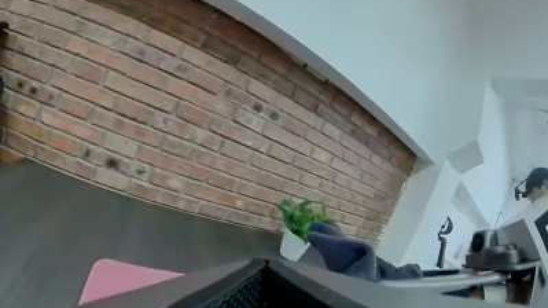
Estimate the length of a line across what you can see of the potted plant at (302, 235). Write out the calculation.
Real size ≈ 18.4 cm
Edge pixels: (302, 202), (302, 255)
Size in pixels = 255 - 202 = 53 px
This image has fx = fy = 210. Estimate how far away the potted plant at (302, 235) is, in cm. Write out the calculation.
Distance from the camera = focal length · real size / size in pixels = 210 · 18.4 / 53 = 72.9 cm
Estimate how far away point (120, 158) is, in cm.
57.8
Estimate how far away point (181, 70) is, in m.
0.598
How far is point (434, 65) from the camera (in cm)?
87.7
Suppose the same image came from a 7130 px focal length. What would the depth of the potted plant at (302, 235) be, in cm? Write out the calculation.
Distance from the camera = focal length · real size / size in pixels = 7130 · 18.4 / 53 = 2475.3 cm
